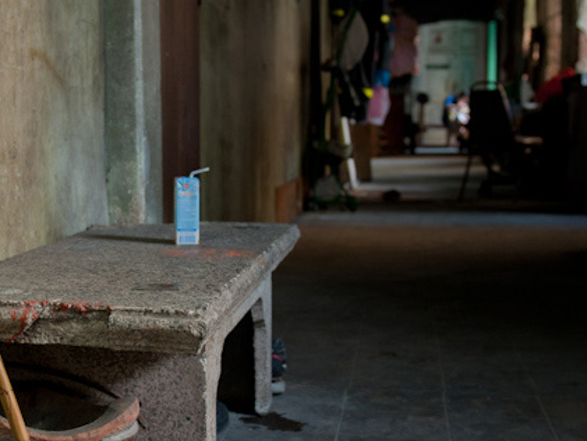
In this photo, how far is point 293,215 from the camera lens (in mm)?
10692

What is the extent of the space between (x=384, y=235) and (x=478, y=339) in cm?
428

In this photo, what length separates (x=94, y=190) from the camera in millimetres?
3981

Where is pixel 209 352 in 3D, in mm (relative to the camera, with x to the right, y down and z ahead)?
(-215, 339, 2730)

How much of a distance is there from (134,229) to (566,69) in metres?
14.7

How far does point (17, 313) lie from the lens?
2.34m

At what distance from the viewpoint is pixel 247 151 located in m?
7.88

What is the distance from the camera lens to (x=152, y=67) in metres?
4.37

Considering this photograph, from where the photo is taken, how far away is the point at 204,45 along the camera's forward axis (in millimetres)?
6228

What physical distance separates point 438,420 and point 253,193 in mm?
4605

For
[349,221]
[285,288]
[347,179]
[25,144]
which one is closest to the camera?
[25,144]

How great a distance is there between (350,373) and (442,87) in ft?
99.6

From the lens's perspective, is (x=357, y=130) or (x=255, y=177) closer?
(x=255, y=177)

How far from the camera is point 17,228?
3.17 meters

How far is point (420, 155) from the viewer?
27.1 m

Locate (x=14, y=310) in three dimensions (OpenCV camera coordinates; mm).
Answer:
(-625, 201, 2349)

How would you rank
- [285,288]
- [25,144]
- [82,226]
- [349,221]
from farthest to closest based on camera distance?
[349,221] → [285,288] → [82,226] → [25,144]

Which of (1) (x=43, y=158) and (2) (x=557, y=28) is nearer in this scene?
(1) (x=43, y=158)

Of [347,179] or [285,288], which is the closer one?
[285,288]

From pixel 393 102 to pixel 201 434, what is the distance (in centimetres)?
2649

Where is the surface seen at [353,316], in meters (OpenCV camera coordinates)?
(0.31, 0.51, 5.68)

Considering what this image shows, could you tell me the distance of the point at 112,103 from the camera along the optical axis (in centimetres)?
418

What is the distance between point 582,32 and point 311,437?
15188 mm
